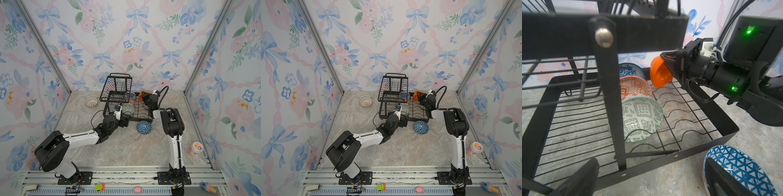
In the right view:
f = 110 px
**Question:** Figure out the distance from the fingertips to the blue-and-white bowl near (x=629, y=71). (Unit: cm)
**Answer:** 26.9 centimetres

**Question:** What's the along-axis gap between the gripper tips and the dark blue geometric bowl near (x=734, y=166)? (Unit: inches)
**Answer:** 3.3 inches

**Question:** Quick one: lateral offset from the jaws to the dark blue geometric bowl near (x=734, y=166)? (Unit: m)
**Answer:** 0.178 metres to the right

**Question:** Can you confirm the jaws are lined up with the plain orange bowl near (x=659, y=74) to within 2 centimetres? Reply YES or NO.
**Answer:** NO

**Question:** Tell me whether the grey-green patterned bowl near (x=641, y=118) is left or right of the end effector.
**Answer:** left

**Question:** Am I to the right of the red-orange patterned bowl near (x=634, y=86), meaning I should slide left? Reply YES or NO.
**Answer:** YES

